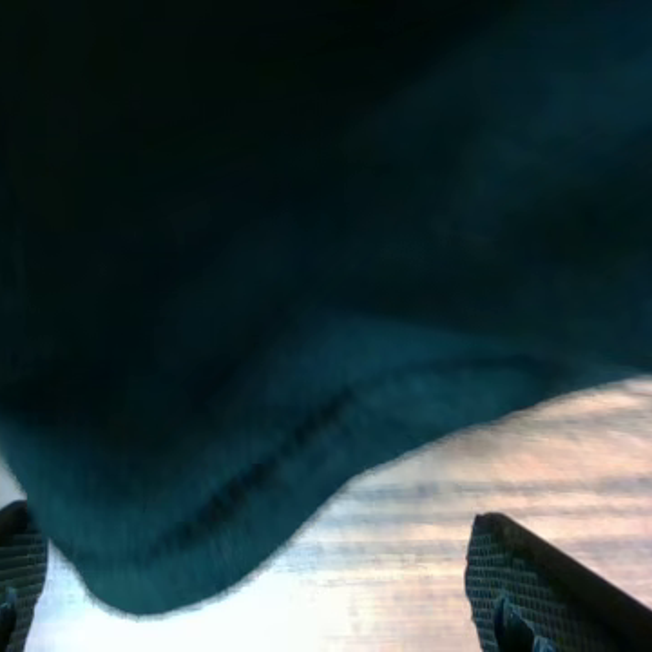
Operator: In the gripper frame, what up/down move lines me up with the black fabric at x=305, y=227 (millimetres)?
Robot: 49 up
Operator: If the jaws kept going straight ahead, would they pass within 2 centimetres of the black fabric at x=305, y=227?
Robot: no
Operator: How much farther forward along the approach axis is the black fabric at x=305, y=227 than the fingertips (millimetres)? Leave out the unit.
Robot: 9
